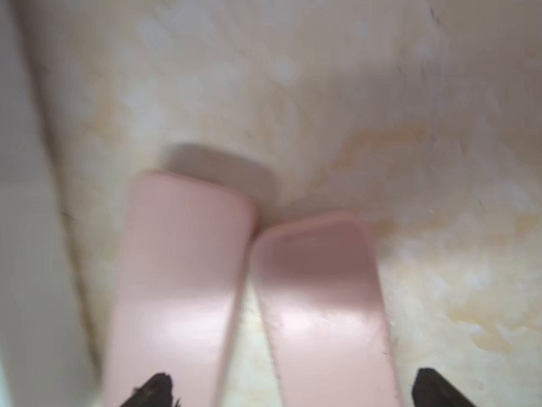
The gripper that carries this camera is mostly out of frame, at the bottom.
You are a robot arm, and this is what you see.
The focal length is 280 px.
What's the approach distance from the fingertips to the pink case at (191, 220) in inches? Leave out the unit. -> 3.0
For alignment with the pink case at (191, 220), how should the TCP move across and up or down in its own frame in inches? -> left 2.2; up 1.1
